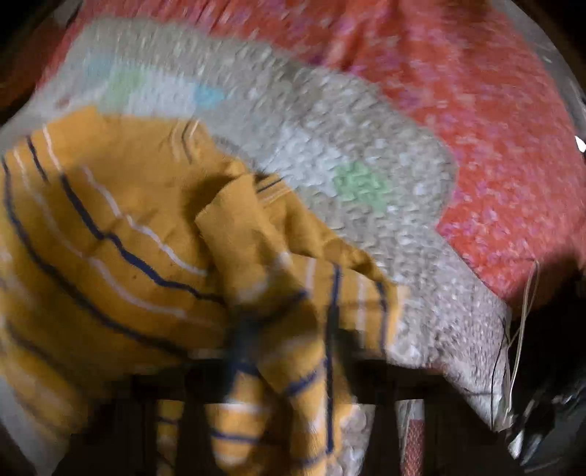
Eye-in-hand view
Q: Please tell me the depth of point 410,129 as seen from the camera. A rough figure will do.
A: 25 centimeters
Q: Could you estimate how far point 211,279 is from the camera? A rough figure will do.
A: 14 centimeters
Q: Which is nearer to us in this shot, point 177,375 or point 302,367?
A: point 177,375
